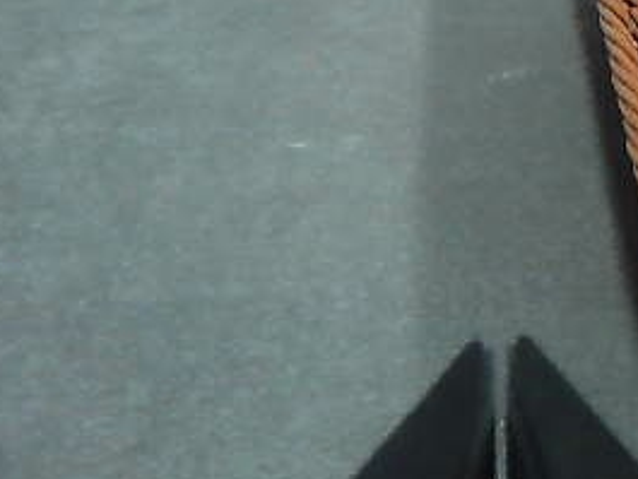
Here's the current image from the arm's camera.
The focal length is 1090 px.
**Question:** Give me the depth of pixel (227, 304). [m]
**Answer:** 0.32 m

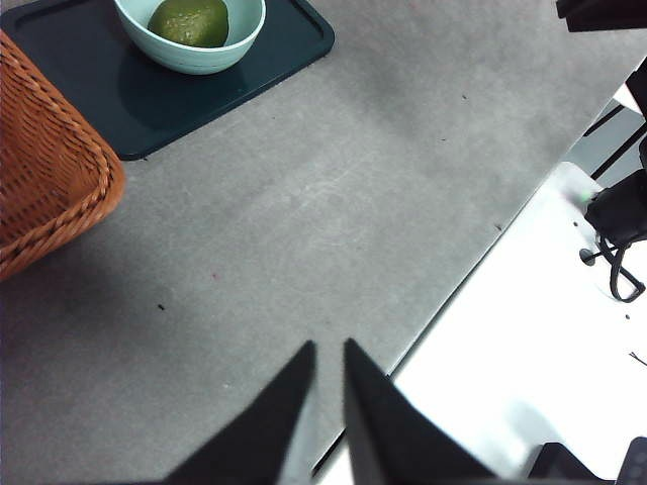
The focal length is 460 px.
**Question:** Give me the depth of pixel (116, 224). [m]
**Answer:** 0.34 m

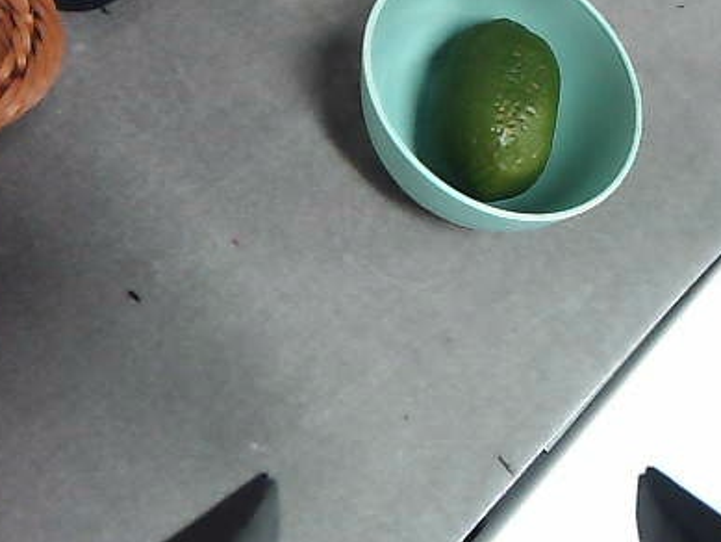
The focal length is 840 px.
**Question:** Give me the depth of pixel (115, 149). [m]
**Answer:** 0.34 m

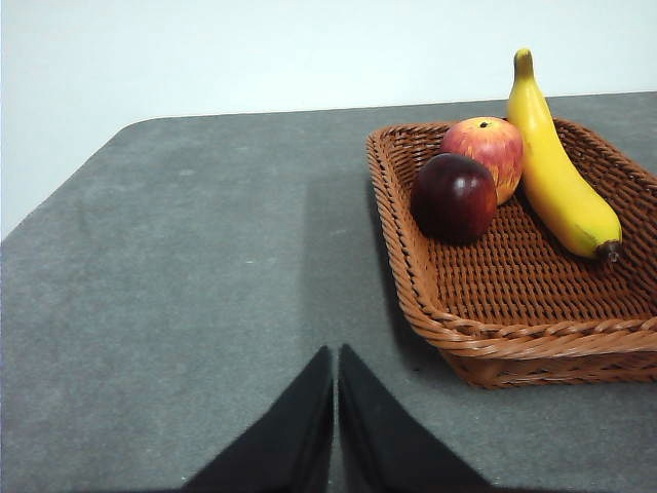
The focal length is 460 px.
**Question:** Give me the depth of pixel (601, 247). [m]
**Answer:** 0.30 m

